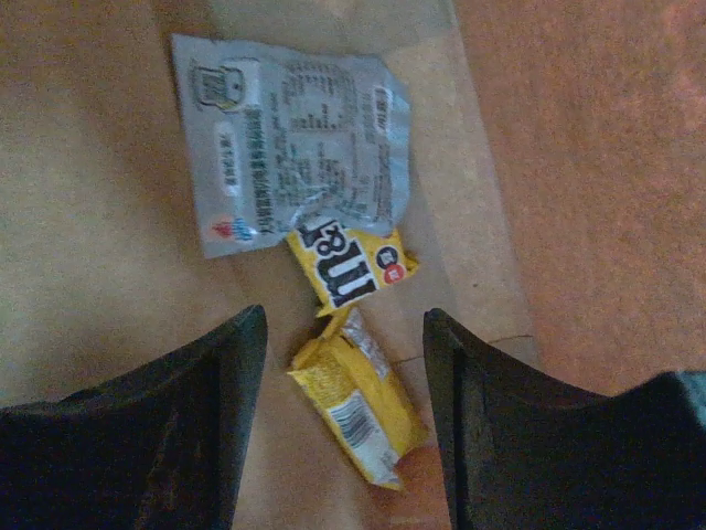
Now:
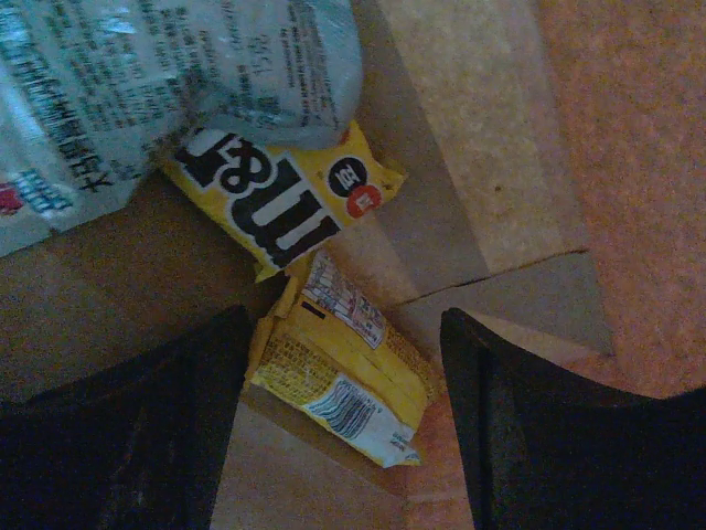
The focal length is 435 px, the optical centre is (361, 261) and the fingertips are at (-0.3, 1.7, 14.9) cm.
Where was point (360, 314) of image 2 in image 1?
[375, 353]
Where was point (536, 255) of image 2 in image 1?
[498, 335]
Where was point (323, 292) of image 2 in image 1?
[354, 332]
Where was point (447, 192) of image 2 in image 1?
[443, 281]
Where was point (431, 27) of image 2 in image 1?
[444, 187]
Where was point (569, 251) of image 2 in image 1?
[519, 335]
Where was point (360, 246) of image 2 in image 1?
[381, 310]
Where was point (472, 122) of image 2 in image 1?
[462, 241]
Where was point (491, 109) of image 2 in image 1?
[474, 236]
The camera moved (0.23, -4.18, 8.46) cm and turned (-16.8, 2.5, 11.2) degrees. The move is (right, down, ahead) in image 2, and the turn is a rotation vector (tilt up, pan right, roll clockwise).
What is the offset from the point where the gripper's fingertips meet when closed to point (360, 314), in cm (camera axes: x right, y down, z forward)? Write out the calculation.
Same point in image 1: (375, 353)
Lens distortion: small
Corrected for the turn = (375, 353) rotated by (16.8, -2.5, -11.2) degrees = (361, 222)
Disparity in y = 222 - 314 = -92 px
Pixels from centre = 222 - 261 = -39 px
Depth = (focal length * move down - pixels from centre * move ahead) / disparity = (435 * (-4.18) - (-39) * 8.46) / (-92) = (-1818.3 - (-329.94)) / (-92) = -1488.36 / (-92) = 16.2 cm
Right of the camera = (x - centre x) * depth / focal length = (360 - 361) * 16.2 / 435 = 0.0 cm
Down from the camera = (y - centre y) * depth / focal length = (314 - 261) * 16.2 / 435 = 2.0 cm
Offset = (right, down, depth) - fingertips = (0.0, 2.0, 16.2) - (-0.3, 1.7, 14.9) = (0.3, 0.3, 1.3) cm
Between the fingers? maybe
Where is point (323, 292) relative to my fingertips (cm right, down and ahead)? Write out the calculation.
Same point in image 1: (354, 332)
Lens distortion: small
Corrected for the turn = (354, 332) rotated by (16.8, -2.5, -11.2) degrees = (336, 206)
Disparity in y = 206 - 292 = -86 px
Pixels from centre = 206 - 261 = -55 px
Depth = (focal length * move down - pixels from centre * move ahead) / disparity = (435 * (-4.18) - (-55) * 8.46) / (-86) = (-1818.3 - (-465.3)) / (-86) = -1353 / (-86) = 15.7 cm
Right of the camera = (x - centre x) * depth / focal length = (323 - 361) * 15.7 / 435 = -1.4 cm
Down from the camera = (y - centre y) * depth / focal length = (292 - 261) * 15.7 / 435 = 1.1 cm
Offset = (right, down, depth) - fingertips = (-1.4, 1.1, 15.7) - (-0.3, 1.7, 14.9) = (-1.1, -0.6, 0.8) cm
Between the fingers? maybe
